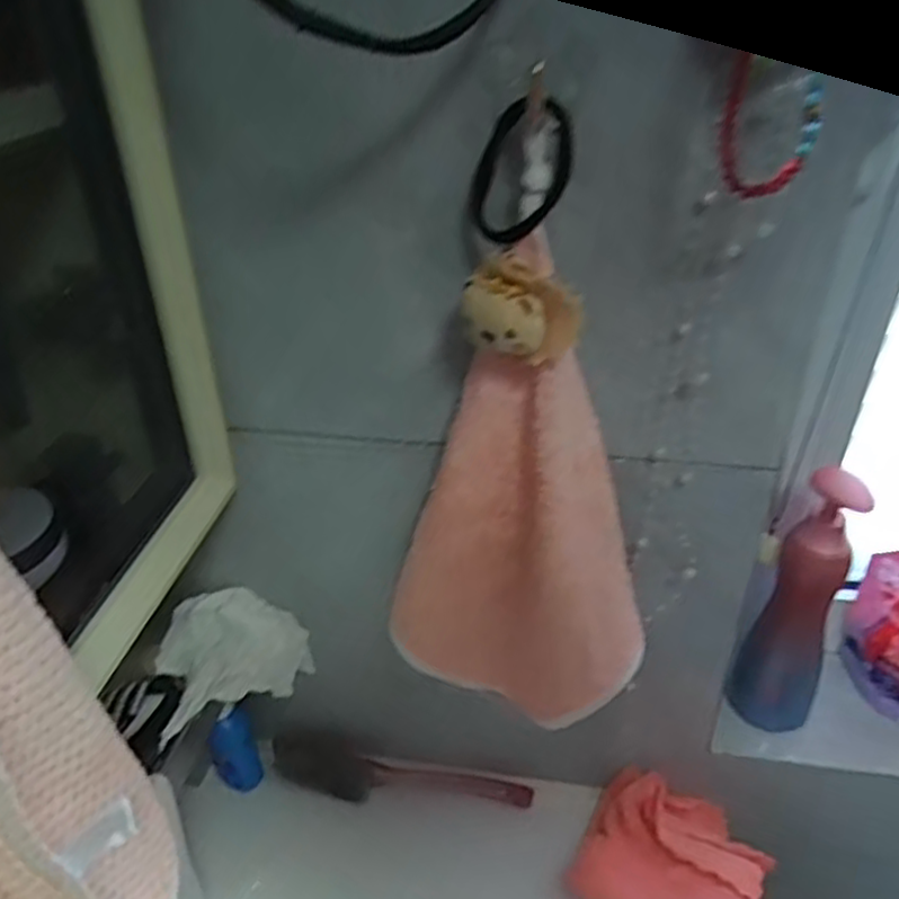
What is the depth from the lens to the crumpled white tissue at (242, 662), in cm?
60.6
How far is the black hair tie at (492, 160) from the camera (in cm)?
39.1
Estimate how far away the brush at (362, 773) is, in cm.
68.2
